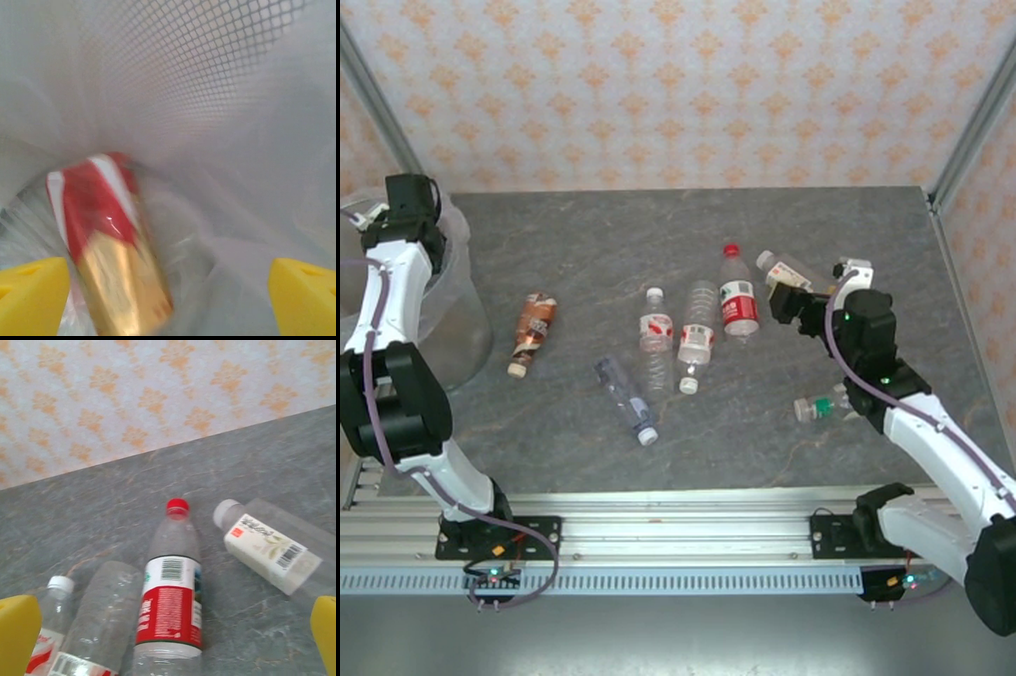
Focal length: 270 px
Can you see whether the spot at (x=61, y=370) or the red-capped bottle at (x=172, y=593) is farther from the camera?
the spot at (x=61, y=370)

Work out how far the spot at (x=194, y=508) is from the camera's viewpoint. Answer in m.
0.421 metres

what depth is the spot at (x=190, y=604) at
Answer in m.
0.271 metres

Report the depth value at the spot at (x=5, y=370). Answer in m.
0.509 metres

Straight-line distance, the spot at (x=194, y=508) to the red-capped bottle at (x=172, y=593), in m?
0.173 metres

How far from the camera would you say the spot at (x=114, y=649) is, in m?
0.278 metres

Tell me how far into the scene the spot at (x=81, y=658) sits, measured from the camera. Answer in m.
0.259 metres

